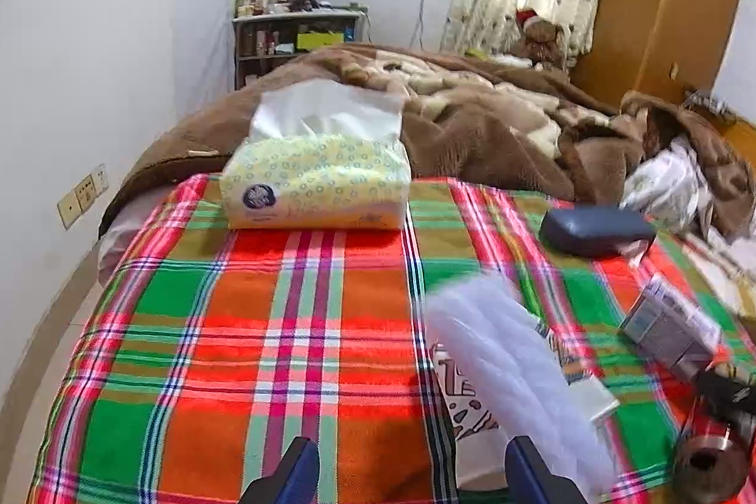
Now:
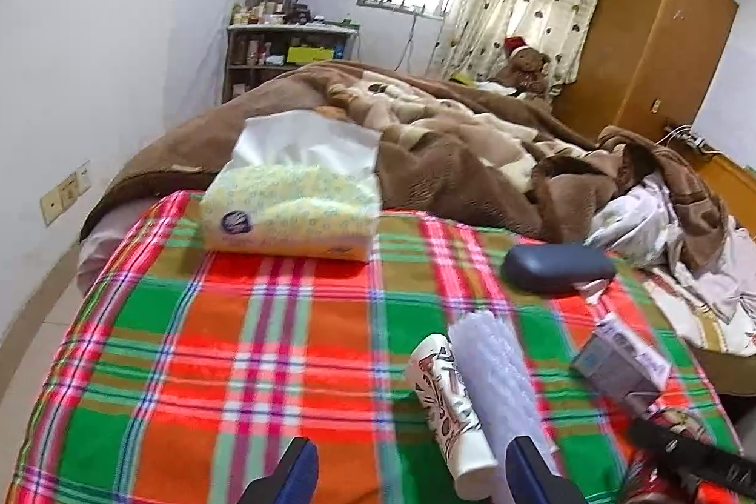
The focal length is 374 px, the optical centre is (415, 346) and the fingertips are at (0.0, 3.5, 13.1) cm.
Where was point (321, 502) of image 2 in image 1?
[365, 487]
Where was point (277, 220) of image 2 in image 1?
[302, 191]
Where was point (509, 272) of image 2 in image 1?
[548, 236]
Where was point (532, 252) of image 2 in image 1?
[570, 215]
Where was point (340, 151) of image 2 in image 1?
[362, 118]
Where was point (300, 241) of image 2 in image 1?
[328, 211]
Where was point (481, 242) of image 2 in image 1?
[516, 206]
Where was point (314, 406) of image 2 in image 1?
[352, 381]
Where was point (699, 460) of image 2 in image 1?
out of view
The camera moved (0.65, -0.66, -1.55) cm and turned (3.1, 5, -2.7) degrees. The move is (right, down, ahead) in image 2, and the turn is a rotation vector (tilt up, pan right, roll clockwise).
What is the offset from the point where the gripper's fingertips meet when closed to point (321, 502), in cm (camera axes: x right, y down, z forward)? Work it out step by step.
In image 1: (365, 487)
Lens distortion: too large to triangulate
Depth by eye ≈ 15.8 cm
Right of the camera ≈ -4.3 cm
Down from the camera ≈ 7.2 cm
From the fingertips = (right, down, depth) - fingertips = (-4.3, 7.2, 15.8) - (0.0, 3.5, 13.1) = (-4.3, 3.7, 2.7) cm
Would closing now pinch that exact spot? no
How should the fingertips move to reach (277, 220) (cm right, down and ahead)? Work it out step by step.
In image 1: (302, 191)
Lens distortion: too large to triangulate
Depth by eye ≈ 24.0 cm
Right of the camera ≈ -9.7 cm
Down from the camera ≈ -8.9 cm
From the fingertips = (right, down, depth) - fingertips = (-9.7, -8.9, 24.0) - (0.0, 3.5, 13.1) = (-9.7, -12.4, 10.9) cm
Would closing now pinch that exact spot? no
